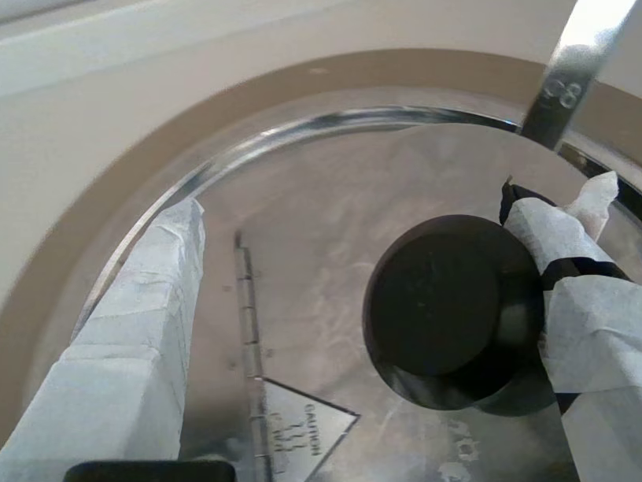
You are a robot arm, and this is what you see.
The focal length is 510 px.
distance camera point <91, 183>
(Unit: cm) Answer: 20.7
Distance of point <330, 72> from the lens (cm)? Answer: 21.5
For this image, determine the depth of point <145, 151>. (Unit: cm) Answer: 21.0
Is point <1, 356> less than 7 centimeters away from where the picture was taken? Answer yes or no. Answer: No.
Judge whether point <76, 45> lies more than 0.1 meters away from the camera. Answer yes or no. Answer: Yes.
